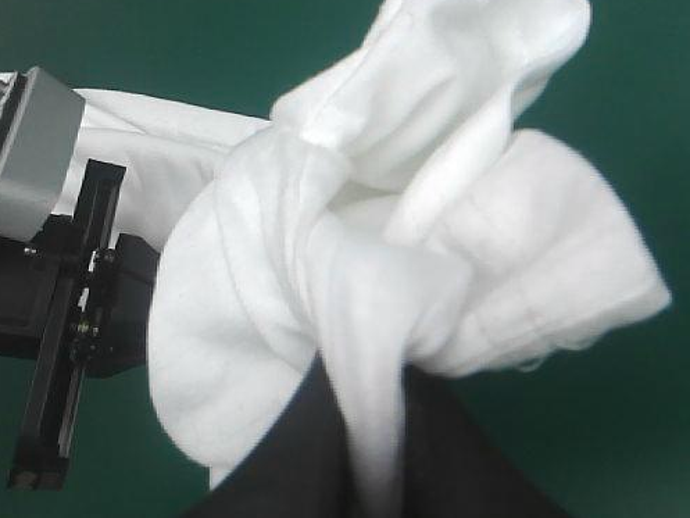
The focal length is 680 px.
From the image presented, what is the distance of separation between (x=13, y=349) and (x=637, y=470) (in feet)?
0.78

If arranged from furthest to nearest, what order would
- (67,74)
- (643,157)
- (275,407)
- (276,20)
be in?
(67,74) > (276,20) > (643,157) > (275,407)

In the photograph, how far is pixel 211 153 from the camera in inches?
14.70

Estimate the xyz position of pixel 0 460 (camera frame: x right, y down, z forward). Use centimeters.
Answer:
(-23.9, 13.9, 49.9)

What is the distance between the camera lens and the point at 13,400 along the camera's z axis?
19.53 inches

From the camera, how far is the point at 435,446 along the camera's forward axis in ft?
0.28

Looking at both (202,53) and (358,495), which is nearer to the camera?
(358,495)

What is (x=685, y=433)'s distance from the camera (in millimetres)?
227

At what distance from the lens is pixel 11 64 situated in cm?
53.3

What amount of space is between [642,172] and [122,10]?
0.35 metres

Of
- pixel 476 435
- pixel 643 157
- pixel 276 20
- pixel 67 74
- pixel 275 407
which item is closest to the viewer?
pixel 476 435

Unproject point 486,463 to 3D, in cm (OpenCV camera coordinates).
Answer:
(1.7, 2.4, 8.4)

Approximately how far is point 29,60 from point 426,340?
0.50m

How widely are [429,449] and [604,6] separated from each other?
0.714 ft

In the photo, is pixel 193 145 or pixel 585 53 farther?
pixel 193 145

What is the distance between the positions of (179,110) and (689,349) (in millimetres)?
291

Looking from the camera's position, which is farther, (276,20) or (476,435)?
(276,20)

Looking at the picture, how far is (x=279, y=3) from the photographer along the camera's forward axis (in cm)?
35.7

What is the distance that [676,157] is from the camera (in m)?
0.23

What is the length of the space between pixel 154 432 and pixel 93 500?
71 millimetres

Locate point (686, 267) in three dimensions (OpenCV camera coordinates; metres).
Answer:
(0.114, 0.003, 0.229)

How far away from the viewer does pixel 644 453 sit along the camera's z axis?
0.23 meters

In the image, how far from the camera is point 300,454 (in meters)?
0.09
